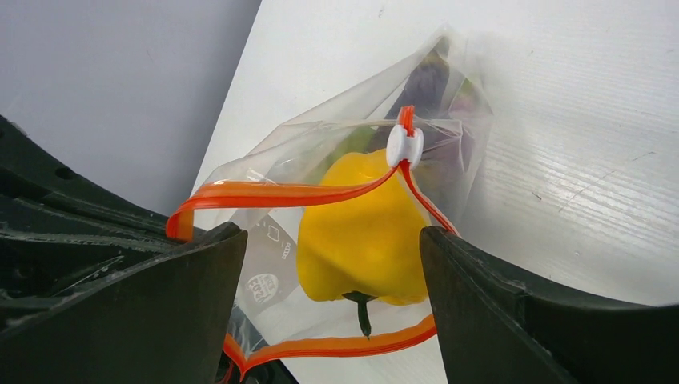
- Tell me how far it is between the zipper at (280,193) and the yellow pepper at (360,232). [centimetres]
- The distance is about 4.3cm.
- Out of the yellow pepper at (360,232) and the point at (476,178), which is closer in?
- Should be the yellow pepper at (360,232).
- The zipper at (280,193) is how far from the camera? [centimetres]
- Looks like 14.6cm.
